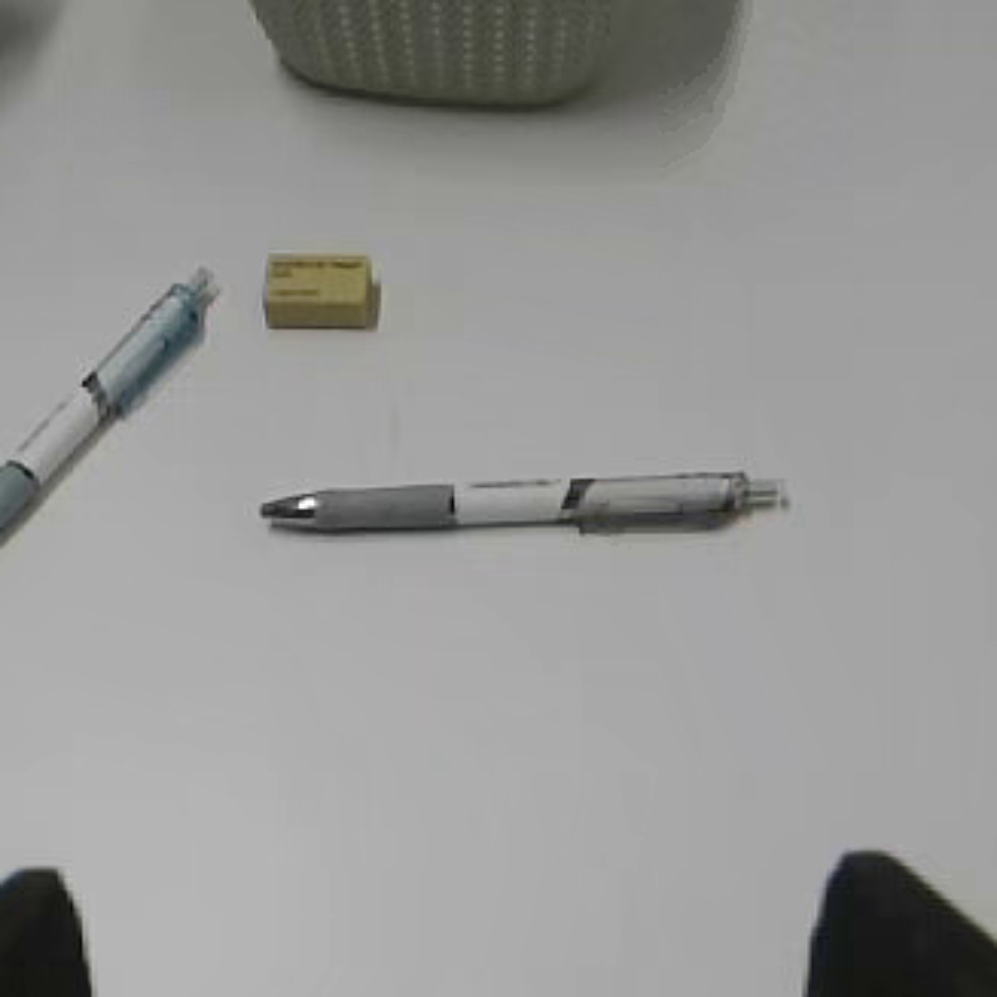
As seen in the photo, from the pen at (169, 327) the gripper is off to the right.
To get the pen at (169, 327) to the position of the eraser at (318, 294), move it in camera terms 4 cm to the right, 1 cm up and 0 cm forward.
